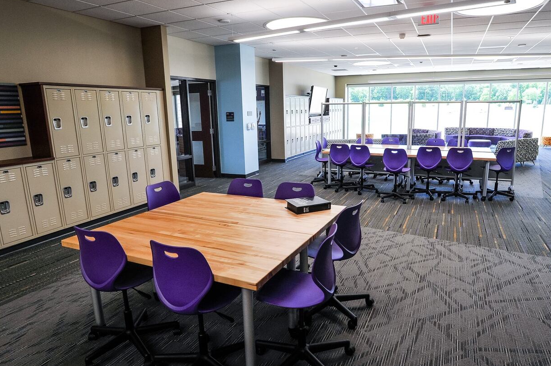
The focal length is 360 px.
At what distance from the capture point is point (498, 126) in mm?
13026

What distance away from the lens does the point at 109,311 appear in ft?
10.0

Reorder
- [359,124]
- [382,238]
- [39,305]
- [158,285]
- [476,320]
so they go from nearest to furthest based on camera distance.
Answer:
[158,285] < [476,320] < [39,305] < [382,238] < [359,124]

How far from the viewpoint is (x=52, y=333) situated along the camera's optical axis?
277cm

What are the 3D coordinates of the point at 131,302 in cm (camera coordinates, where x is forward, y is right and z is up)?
(320, -124, -105)

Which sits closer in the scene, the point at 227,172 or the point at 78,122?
the point at 78,122

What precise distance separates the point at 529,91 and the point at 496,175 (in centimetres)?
892

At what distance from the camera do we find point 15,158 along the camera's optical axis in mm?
4628

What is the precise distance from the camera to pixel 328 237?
2.02 meters

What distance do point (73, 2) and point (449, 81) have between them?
12.6 meters

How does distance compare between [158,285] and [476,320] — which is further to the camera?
[476,320]

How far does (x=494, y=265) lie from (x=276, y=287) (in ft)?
8.43

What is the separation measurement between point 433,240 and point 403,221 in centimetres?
78

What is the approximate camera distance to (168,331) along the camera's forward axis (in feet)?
9.04

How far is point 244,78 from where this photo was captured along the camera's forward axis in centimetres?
803

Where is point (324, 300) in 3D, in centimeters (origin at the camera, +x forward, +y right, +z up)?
(208, 29, -68)

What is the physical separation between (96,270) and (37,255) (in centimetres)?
251

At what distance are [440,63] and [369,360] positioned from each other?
1050cm

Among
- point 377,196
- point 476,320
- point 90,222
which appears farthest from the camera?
point 377,196

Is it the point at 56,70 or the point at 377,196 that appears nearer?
the point at 56,70

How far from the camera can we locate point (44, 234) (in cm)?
462

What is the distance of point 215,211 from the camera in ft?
10.1

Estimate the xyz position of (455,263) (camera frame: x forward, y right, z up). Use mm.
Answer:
(3624, 1865, -837)
